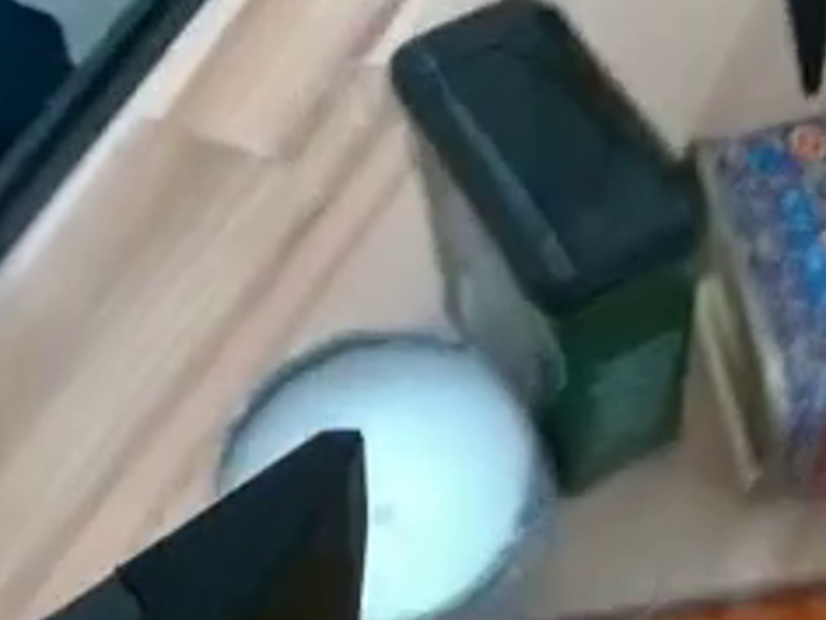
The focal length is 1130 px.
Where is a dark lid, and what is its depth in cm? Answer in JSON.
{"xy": [565, 169], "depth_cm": 17.4}
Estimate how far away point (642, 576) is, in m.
0.222
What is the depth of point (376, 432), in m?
0.210
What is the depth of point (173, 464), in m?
0.243
